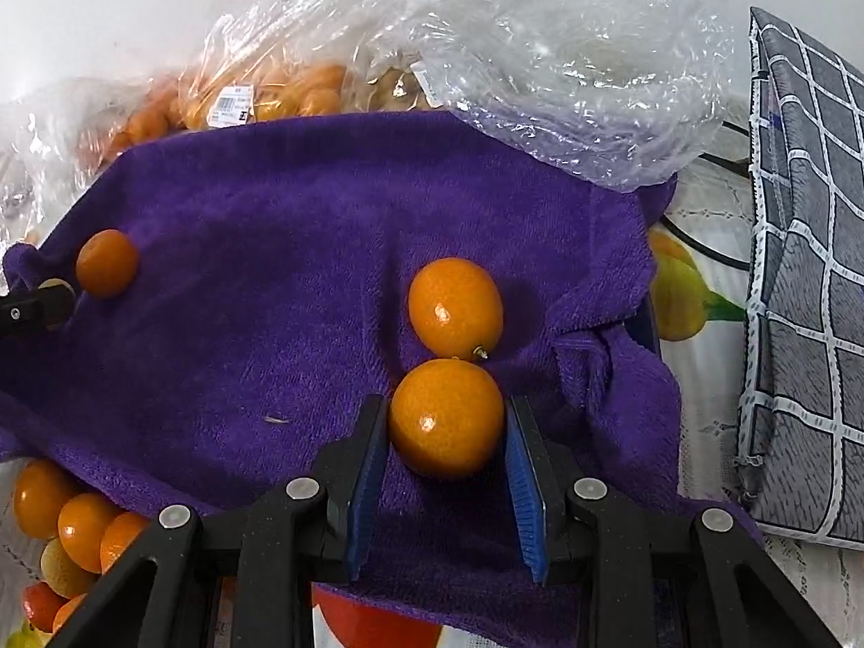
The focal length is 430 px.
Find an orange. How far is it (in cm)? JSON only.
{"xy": [446, 407], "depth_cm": 10.6}
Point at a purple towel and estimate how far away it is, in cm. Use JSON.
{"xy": [284, 241], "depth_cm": 20.2}
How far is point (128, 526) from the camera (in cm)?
9.1
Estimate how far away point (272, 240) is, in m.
0.204
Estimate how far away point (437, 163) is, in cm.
21.5
